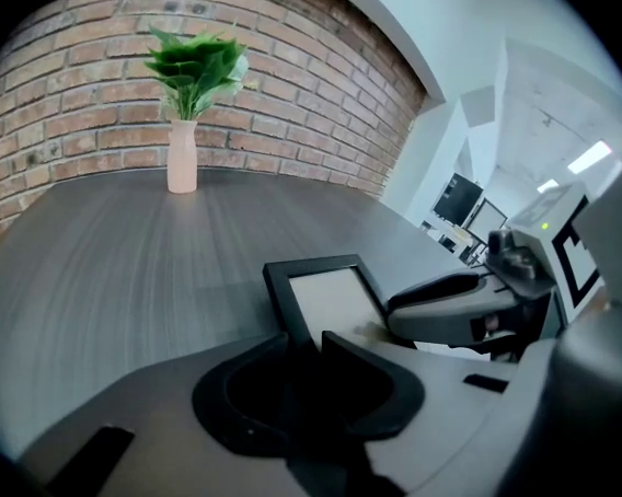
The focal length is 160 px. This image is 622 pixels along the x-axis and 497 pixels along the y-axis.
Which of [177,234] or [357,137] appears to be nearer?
[177,234]

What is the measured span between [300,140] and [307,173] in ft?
0.427

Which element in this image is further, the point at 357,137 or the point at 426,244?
the point at 357,137

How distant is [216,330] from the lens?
0.361ft

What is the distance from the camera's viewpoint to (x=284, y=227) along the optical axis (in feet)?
0.891

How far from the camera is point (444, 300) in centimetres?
10.6

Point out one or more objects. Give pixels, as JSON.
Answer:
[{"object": "red brick wall", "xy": [56, 100]}, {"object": "dark screen", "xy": [456, 198]}]

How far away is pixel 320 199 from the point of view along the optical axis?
45.8 centimetres

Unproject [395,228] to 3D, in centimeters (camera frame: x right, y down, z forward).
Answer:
(26.9, -6.6, 49.5)

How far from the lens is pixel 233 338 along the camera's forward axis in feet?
0.360

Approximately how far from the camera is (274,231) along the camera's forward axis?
0.826ft

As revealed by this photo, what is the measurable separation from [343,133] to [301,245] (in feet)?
1.957

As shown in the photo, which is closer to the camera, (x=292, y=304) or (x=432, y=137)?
(x=292, y=304)

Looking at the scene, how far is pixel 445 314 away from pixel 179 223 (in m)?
0.304

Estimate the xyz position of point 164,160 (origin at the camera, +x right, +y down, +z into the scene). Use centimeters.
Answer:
(-39.6, -24.8, 33.1)

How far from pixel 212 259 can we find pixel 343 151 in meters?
0.691

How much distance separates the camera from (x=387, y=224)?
0.485m

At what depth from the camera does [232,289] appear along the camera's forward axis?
5.73 inches
